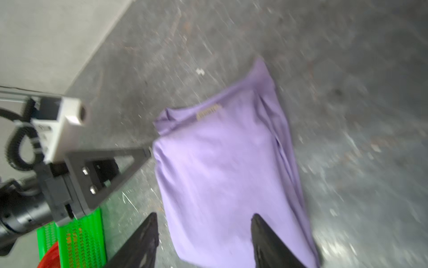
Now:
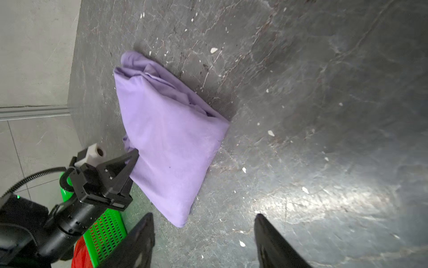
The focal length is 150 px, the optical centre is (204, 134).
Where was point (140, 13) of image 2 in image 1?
[199, 69]
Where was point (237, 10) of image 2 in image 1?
[317, 131]
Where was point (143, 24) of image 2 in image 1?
[199, 80]
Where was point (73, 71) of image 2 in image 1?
[85, 71]
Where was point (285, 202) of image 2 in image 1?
out of view
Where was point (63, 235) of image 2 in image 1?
moved
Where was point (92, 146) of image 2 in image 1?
moved
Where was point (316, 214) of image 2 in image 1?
out of view
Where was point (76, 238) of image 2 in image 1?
moved
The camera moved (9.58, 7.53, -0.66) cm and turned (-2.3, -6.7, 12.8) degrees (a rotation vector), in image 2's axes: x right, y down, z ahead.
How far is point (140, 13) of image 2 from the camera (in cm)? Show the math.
Match in image 1: (199, 69)
Lens distortion: small, but non-square pixels can throw off triangulation
Depth by eye ~ 23.3 cm
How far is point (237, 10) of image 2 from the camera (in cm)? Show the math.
Match in image 1: (317, 131)
Lens distortion: small, but non-square pixels can throw off triangulation
Depth by eye ~ 14.4 cm
